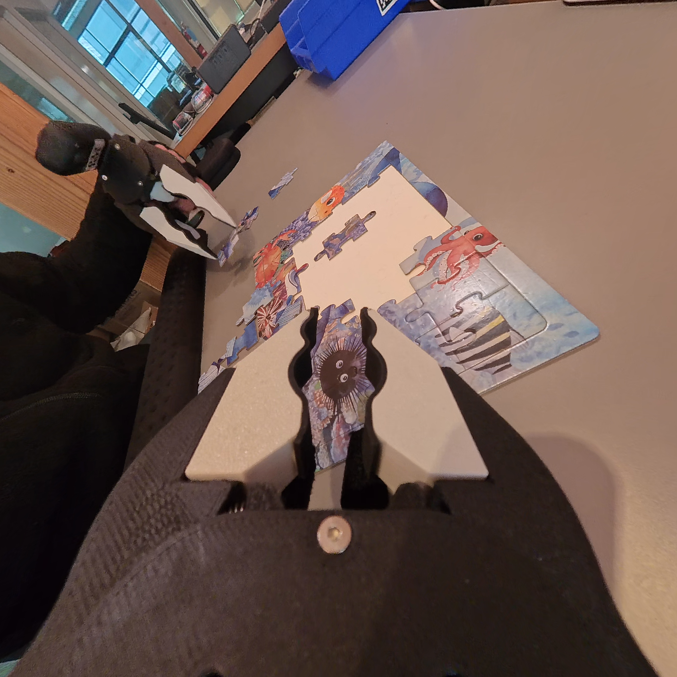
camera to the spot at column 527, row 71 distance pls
The camera sees the spot at column 527, row 71 at a depth of 24.0 cm.
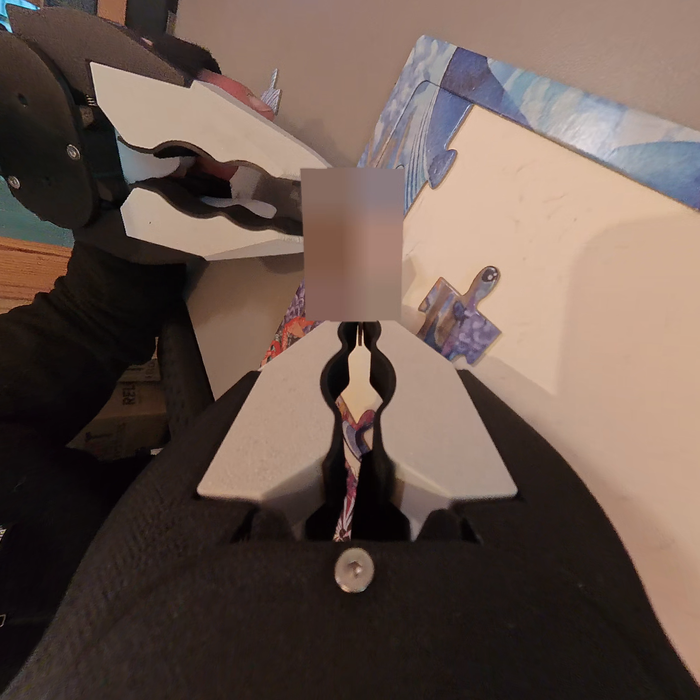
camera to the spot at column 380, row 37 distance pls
The camera sees the spot at column 380, row 37 at a depth of 16.2 cm.
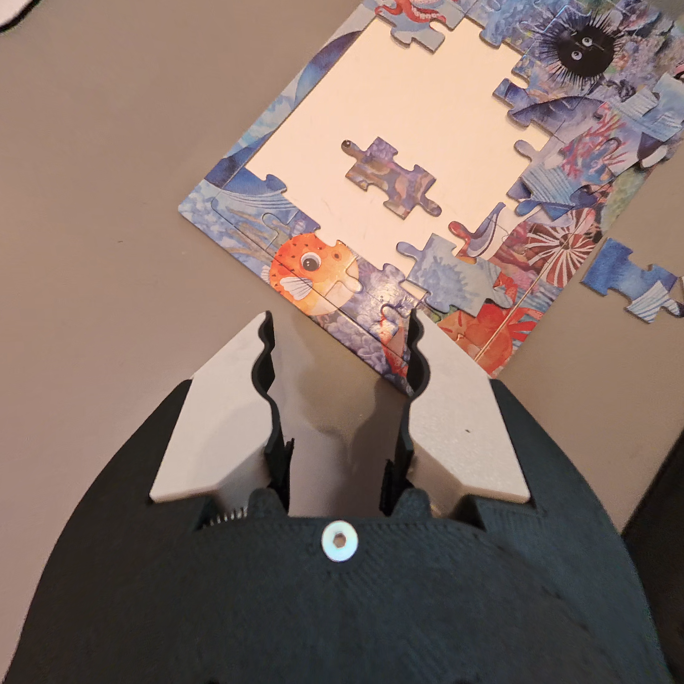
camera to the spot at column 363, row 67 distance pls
The camera sees the spot at column 363, row 67 at a depth of 18.9 cm.
